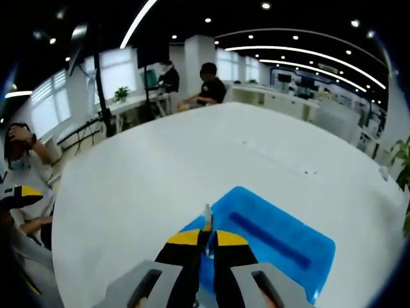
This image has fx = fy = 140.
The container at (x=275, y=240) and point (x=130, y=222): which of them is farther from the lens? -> point (x=130, y=222)
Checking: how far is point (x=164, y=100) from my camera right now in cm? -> 192.0
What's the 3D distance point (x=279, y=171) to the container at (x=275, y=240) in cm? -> 17.9
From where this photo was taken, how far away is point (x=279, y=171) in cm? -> 28.8
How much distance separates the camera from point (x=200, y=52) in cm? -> 267.1
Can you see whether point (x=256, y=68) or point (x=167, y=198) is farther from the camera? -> point (x=256, y=68)
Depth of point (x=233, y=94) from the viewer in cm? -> 277.2
